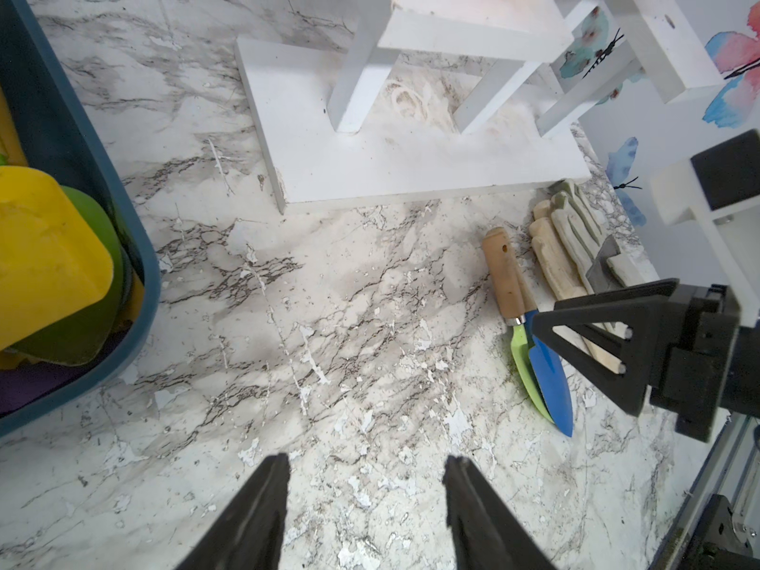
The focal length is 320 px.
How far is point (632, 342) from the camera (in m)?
0.182
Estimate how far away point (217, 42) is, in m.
0.282
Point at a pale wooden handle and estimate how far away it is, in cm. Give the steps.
Position in the image: (496, 244)
Edges: (492, 229), (516, 317)
Apparent size = sqrt((516 - 492)**2 + (317 - 229)**2) = 91 px
Real size ~ 8.6 cm
Distance = focal length * real size / apparent size = 320 * 8.6 / 91 = 30.2 cm
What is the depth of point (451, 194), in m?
0.347
